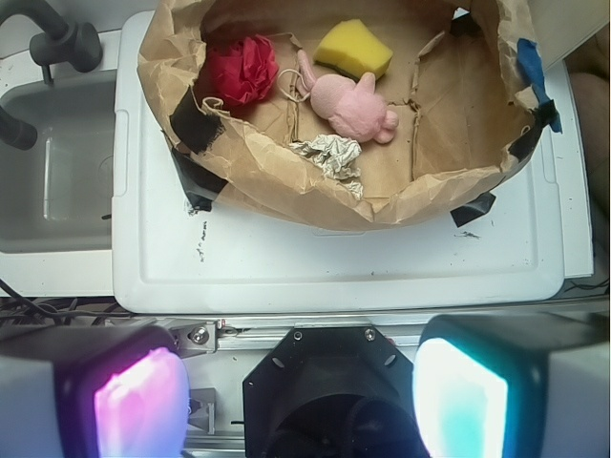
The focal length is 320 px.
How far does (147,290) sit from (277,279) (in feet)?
0.387

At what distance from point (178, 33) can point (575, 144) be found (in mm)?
358

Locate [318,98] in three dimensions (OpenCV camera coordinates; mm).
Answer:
(23, -109, 253)

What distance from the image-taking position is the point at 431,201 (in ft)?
0.508

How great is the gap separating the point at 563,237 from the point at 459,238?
103 mm

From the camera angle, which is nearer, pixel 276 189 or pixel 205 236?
pixel 276 189

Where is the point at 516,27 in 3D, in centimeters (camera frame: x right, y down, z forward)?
(14.0, -12.7, 17.5)

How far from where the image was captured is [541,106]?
0.157 m

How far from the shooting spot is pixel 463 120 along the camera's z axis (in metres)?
0.276

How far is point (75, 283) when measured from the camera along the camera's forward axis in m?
0.296

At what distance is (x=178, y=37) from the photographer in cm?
18.9

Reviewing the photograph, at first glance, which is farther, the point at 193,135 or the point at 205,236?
the point at 205,236

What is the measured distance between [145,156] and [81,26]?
0.491 feet

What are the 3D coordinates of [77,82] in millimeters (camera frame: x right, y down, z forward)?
(-229, -163, 320)

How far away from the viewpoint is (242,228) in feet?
0.924

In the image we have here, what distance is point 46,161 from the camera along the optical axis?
0.377 m

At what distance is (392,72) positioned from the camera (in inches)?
11.20

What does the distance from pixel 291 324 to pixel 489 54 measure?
29.1 centimetres

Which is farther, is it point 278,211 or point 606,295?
point 606,295

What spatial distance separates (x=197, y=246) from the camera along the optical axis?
0.925 feet

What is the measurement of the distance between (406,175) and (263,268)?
15.1cm
